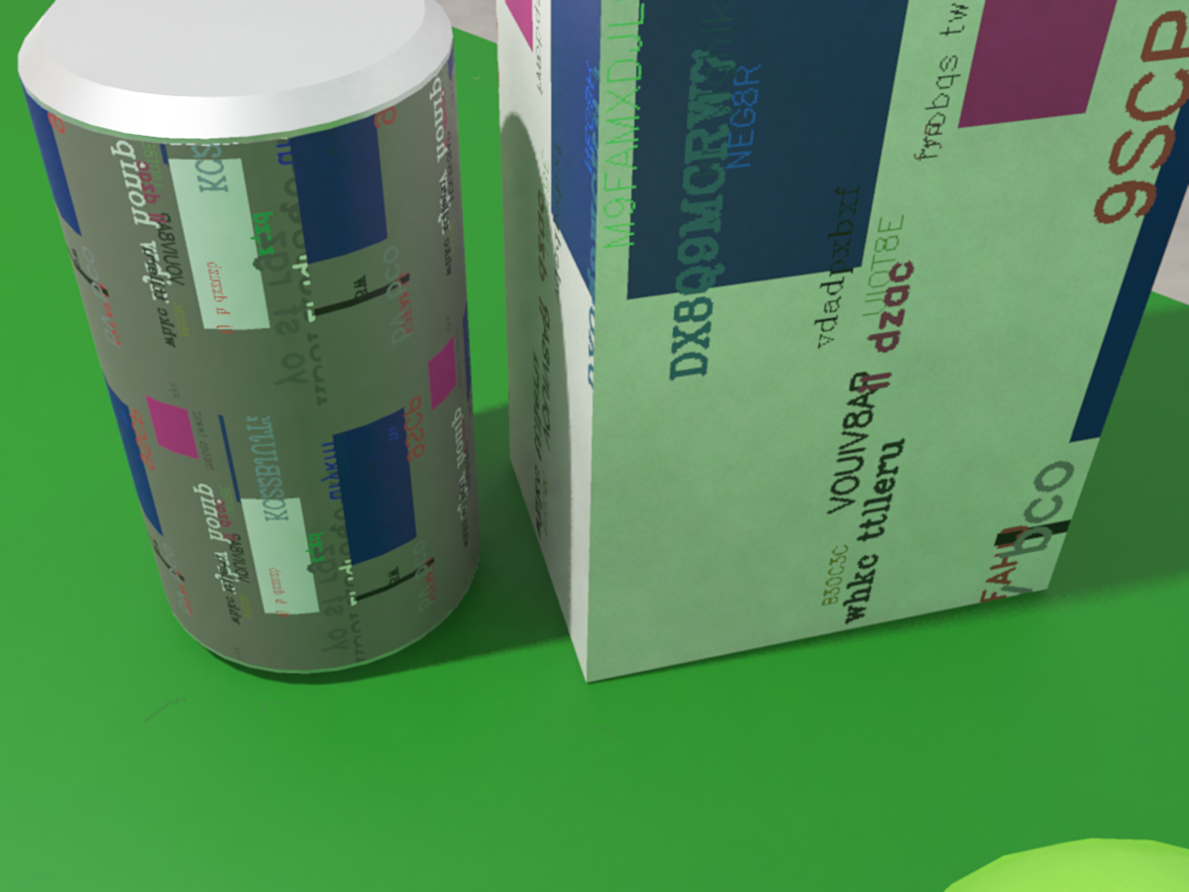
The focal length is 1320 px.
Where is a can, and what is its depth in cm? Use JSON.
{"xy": [274, 305], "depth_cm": 20.1}
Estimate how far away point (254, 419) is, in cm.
21.5
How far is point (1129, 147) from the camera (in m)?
0.21
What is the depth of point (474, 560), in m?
0.27
